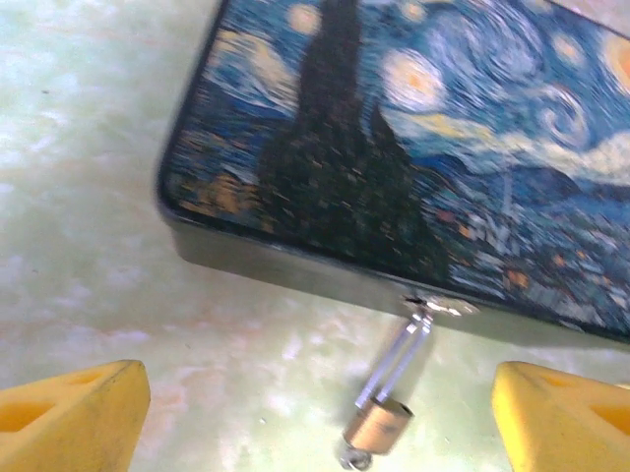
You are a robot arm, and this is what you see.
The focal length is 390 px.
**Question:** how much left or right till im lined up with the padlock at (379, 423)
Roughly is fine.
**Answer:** Right: 3 cm

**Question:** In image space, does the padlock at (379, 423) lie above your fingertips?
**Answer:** No

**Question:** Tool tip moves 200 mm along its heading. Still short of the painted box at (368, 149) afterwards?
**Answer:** No

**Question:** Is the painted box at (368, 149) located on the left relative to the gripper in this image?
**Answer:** No

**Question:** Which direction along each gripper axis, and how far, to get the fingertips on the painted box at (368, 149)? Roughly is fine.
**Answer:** Right: 2 cm; up: 3 cm; forward: 8 cm

